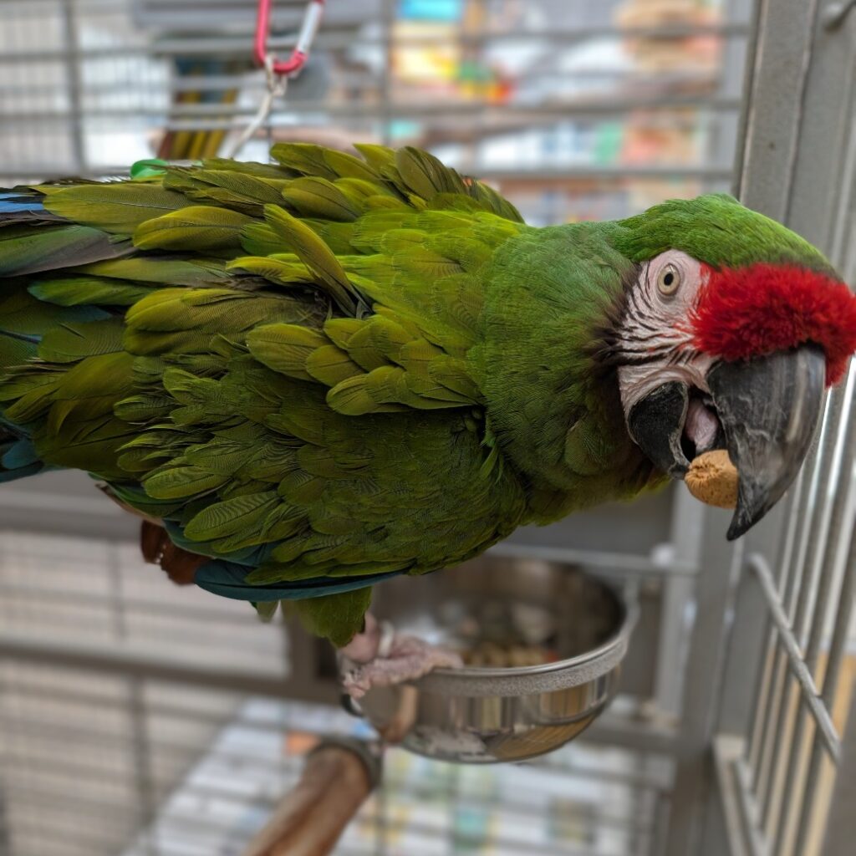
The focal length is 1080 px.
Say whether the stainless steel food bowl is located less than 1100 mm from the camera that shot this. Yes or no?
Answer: Yes
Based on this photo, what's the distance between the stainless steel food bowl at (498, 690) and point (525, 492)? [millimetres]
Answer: 86 mm
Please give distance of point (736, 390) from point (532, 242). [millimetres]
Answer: 109 mm
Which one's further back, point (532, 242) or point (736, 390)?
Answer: Point (532, 242)
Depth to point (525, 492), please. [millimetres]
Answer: 445 mm
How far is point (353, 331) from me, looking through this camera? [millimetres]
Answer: 410 mm
